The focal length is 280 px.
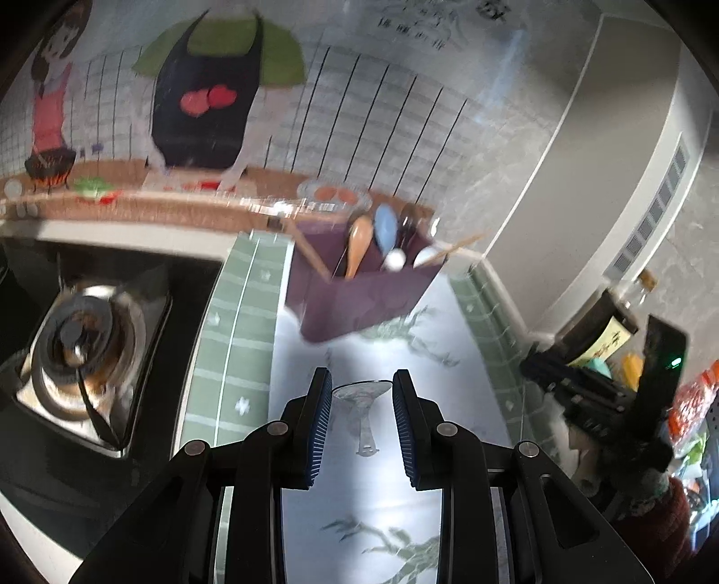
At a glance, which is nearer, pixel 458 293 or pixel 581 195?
pixel 581 195

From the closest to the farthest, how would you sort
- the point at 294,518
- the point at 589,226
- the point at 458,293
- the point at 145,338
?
the point at 294,518
the point at 145,338
the point at 589,226
the point at 458,293

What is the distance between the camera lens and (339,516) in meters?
0.190

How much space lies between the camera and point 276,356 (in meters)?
0.287

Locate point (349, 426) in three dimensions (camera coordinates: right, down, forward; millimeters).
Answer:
(-11, 123, 259)

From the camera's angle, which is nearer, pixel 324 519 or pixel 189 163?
pixel 324 519

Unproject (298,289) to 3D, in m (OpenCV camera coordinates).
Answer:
(-0.067, -0.016, 0.294)

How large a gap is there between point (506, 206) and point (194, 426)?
558 mm

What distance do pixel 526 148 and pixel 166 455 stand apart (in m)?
0.622

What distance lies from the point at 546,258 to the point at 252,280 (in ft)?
1.447

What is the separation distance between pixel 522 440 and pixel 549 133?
49.0 centimetres

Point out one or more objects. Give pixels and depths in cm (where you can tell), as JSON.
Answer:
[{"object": "gas stove burner", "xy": [77, 346]}, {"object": "orange spoon", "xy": [360, 243], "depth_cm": 30.8}, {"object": "green-bordered mat", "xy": [234, 342], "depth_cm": 27.7}, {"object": "purple utensil box", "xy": [360, 297], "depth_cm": 29.0}, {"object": "dark bottle", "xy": [602, 324]}, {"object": "clear plastic spoon", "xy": [364, 404]}]

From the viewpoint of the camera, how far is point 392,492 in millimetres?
219

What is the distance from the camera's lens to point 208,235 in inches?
15.02

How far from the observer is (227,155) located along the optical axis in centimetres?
32.4

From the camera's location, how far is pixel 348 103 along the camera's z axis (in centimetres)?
29.7

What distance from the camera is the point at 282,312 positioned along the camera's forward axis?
0.330 metres

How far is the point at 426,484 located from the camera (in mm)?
62
